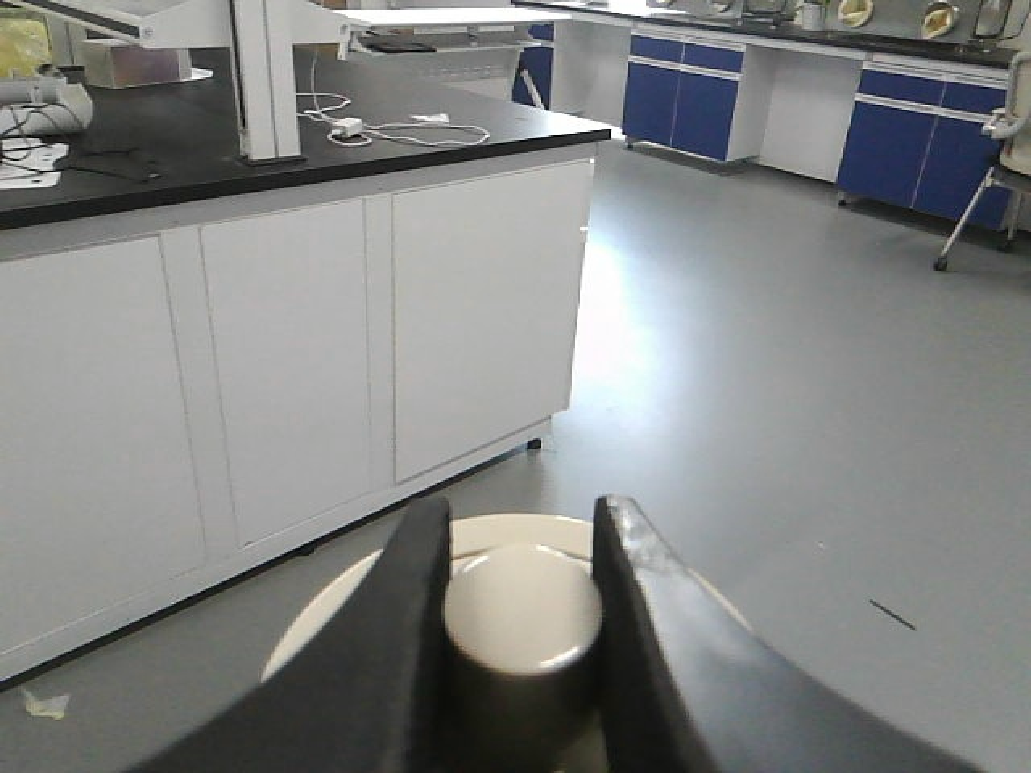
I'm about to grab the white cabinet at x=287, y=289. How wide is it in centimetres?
28 centimetres
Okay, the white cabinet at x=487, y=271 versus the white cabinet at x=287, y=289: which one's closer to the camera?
the white cabinet at x=287, y=289
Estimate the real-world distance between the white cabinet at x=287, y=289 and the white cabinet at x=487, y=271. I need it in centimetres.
44 centimetres
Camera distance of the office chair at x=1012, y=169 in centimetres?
307 centimetres
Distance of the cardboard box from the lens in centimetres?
174 centimetres
